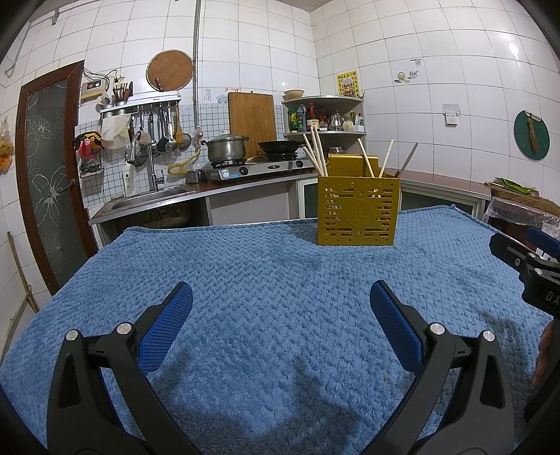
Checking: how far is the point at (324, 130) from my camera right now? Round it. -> In this image, the depth of the point at (324, 130) is roughly 175 cm.
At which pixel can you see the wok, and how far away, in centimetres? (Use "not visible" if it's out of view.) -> (280, 146), 146 cm
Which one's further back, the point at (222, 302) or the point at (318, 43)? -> In this photo, of the point at (222, 302) and the point at (318, 43), the more distant one is the point at (318, 43).
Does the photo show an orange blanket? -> No
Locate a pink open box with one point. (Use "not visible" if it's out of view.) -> not visible
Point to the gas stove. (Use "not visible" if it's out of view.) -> (259, 168)
